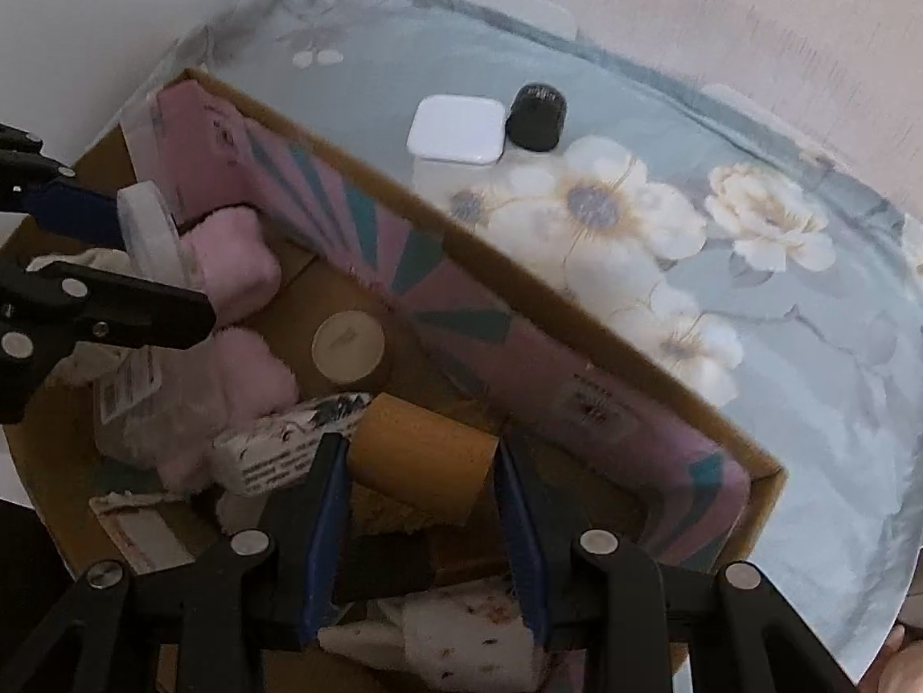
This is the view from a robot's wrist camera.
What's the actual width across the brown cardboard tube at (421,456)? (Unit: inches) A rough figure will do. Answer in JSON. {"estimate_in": 1}
